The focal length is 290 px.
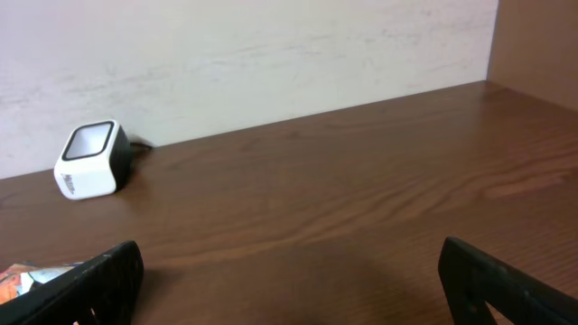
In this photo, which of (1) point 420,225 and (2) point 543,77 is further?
(2) point 543,77

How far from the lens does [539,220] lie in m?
0.298

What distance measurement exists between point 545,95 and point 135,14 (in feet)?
2.398

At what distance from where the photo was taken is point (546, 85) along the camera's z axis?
0.520m

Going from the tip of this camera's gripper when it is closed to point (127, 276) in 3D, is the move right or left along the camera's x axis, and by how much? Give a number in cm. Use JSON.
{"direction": "left", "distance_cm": 4.6}

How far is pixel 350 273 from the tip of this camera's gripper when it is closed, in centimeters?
20.7

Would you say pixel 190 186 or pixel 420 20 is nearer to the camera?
pixel 190 186

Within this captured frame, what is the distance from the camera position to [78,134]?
0.494 m

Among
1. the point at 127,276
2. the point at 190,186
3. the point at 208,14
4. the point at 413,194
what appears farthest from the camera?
the point at 208,14

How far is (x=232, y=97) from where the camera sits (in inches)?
22.73

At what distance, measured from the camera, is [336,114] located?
23.90 inches

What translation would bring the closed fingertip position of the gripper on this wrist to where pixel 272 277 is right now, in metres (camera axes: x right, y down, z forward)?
(-0.014, 0.080, 0.193)

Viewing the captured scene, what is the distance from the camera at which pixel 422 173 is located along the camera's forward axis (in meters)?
0.396

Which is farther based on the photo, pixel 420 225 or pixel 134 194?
pixel 134 194

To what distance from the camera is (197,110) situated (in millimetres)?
579

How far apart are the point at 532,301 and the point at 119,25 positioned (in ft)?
1.964

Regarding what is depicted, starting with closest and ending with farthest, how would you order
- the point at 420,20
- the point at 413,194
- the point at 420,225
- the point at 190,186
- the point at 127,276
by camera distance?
the point at 127,276
the point at 420,225
the point at 413,194
the point at 190,186
the point at 420,20

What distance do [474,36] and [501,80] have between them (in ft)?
0.357

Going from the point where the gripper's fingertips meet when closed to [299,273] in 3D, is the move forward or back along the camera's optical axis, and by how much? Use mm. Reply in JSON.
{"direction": "forward", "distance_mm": 193}

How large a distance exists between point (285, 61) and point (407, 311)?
1.509ft

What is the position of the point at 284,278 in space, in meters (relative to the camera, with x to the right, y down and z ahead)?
(-0.001, 0.114, 0.285)

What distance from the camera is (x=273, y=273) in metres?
0.293

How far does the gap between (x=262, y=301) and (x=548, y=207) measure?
0.317 metres

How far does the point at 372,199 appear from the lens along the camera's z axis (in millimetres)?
366

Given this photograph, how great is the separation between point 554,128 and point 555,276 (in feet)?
1.005

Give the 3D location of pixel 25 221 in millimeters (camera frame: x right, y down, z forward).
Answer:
(-396, 92, 441)

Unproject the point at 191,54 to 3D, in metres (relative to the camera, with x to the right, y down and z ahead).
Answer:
(-0.170, -0.193, 0.527)
